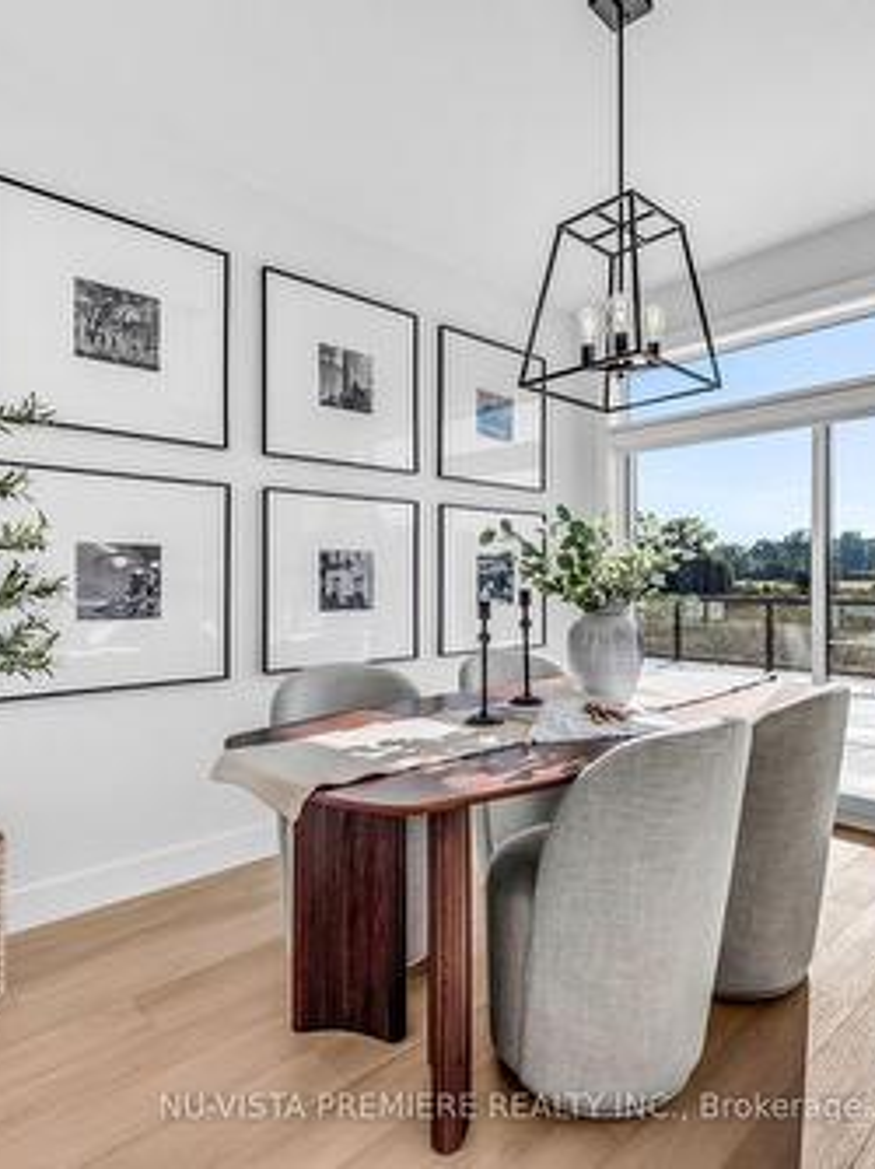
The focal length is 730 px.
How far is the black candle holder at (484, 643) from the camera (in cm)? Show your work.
Edge pixels: (485, 594), (484, 726)
Actual size ≈ 36.5 cm
Size in pixels = √((485 - 484)² + (726 - 594)²) = 132 px
Distance from the camera = focal length · actual size / size in pixels = 730 · 36.5 / 132 = 201.9 cm
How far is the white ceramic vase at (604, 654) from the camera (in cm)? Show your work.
Edge pixels: (615, 604), (615, 705)
Actual size ≈ 31.0 cm
Size in pixels = 705 - 604 = 101 px
Distance from the camera = focal length · actual size / size in pixels = 730 · 31.0 / 101 = 224.1 cm
